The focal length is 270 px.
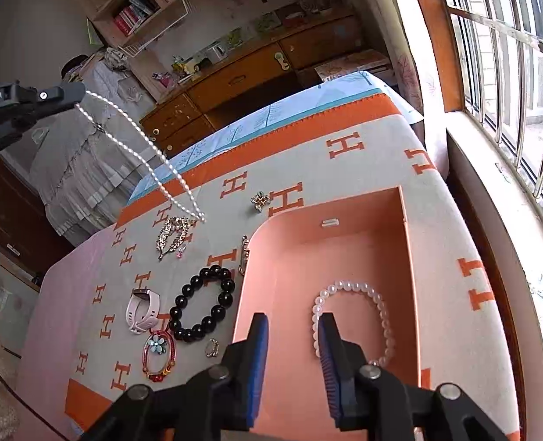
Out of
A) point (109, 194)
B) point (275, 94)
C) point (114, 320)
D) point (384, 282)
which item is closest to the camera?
point (384, 282)

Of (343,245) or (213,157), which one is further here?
(213,157)

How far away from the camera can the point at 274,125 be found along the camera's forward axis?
0.477 meters

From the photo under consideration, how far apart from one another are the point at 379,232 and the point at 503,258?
0.570 meters

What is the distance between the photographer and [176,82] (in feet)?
4.788

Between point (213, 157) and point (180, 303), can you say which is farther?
point (213, 157)

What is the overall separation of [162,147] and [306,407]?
1502 millimetres

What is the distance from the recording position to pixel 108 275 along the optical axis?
0.481 meters

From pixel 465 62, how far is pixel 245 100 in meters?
1.020

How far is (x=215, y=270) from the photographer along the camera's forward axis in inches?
11.51

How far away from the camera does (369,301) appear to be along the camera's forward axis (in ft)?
0.625

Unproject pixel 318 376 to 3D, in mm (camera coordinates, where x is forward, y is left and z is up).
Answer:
(173, -34, -115)

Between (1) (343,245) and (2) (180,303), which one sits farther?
(2) (180,303)

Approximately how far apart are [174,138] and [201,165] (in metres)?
0.979

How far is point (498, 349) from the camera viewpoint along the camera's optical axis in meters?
0.116

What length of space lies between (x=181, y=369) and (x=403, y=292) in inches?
9.16

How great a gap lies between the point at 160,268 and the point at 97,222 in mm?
1772

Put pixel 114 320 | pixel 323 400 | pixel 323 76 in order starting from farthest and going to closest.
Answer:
pixel 323 76 > pixel 114 320 > pixel 323 400

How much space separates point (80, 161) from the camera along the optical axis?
1435mm

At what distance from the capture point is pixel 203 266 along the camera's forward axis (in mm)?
325

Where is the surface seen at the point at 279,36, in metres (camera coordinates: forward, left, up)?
(0.941, -0.017, 0.785)

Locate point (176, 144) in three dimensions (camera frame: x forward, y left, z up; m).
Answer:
(1.386, 0.529, 0.429)

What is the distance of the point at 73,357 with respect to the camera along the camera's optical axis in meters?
0.390
